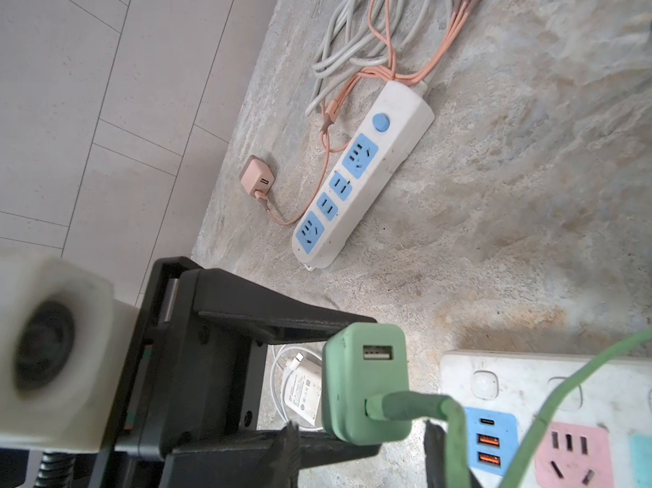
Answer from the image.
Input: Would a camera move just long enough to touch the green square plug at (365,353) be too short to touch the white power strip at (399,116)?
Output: yes
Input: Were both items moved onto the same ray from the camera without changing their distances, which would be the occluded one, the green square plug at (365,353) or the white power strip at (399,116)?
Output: the white power strip
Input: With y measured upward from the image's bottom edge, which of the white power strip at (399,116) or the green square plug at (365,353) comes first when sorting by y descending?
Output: the white power strip
